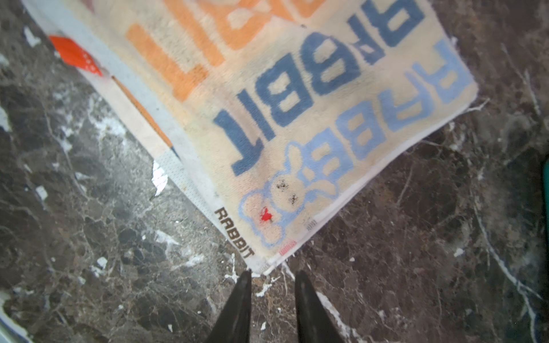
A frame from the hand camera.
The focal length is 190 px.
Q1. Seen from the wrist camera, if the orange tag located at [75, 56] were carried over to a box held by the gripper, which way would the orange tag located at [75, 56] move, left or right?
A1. Right.

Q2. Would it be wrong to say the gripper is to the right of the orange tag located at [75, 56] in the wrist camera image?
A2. No.

